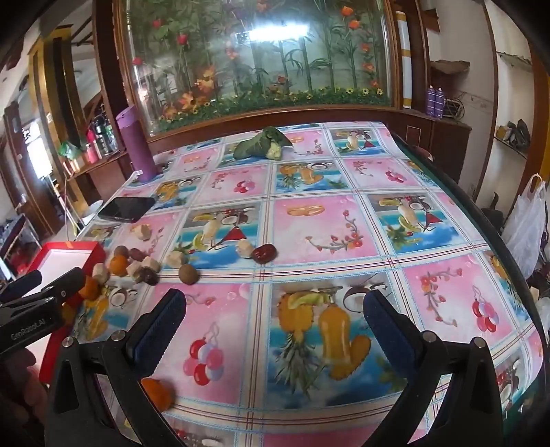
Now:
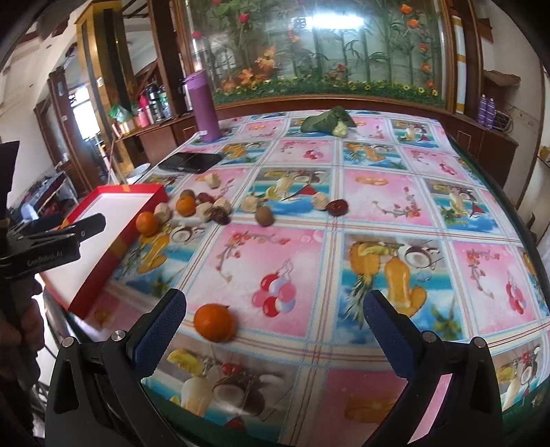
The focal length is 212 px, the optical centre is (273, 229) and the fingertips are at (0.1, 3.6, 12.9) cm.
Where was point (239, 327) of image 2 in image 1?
[176, 395]
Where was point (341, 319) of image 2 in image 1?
[272, 383]
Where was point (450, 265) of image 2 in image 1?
[401, 300]
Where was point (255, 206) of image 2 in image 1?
[180, 262]
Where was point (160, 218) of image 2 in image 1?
[98, 281]
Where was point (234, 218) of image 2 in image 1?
[163, 276]
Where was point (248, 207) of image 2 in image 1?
[173, 263]
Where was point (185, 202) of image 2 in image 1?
[117, 262]
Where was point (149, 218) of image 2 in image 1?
[88, 281]
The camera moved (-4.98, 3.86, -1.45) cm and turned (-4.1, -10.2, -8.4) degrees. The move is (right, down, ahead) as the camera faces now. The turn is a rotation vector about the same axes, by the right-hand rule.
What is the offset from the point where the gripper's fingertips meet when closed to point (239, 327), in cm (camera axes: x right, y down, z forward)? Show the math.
Match in image 1: (176, 395)
Lens distortion: too large to triangulate
Depth by eye ≈ 16.5 cm
Right of the camera ≈ -2.9 cm
Down from the camera ≈ 8.3 cm
Offset = (right, down, depth) − fingertips = (-2.9, 8.3, 16.5) − (0.1, 3.6, 12.9) = (-3.0, 4.7, 3.6) cm
Between the fingers? no
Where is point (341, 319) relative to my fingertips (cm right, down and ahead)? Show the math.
Match in image 1: (272, 383)
Lens distortion: too large to triangulate
Depth by eye ≈ 15.7 cm
Right of the camera ≈ 5.6 cm
Down from the camera ≈ 7.4 cm
Offset = (right, down, depth) − fingertips = (5.6, 7.4, 15.7) − (0.1, 3.6, 12.9) = (5.5, 3.8, 2.8) cm
Between the fingers? no
